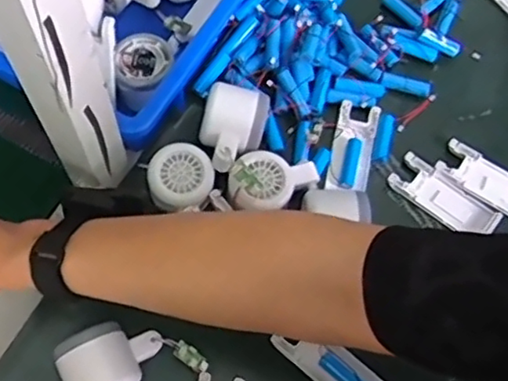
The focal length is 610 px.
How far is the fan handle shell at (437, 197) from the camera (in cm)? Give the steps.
Edge pixels: (403, 159), (498, 224)
True size ≈ 10.9 cm
Size in pixels = √((498 − 403)² + (224 − 159)²) = 115 px
Depth = focal length × true size ÷ size in pixels = 610 × 10.9 ÷ 115 = 57.8 cm
